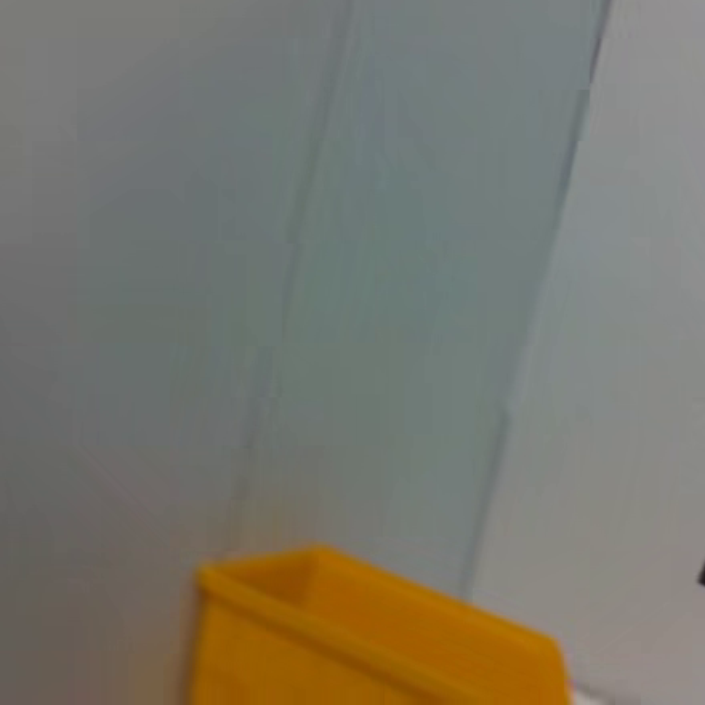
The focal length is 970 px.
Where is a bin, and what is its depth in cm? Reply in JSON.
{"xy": [311, 625], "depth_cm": 55.7}
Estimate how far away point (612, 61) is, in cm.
91.5
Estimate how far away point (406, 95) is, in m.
0.68
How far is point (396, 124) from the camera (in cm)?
68.0
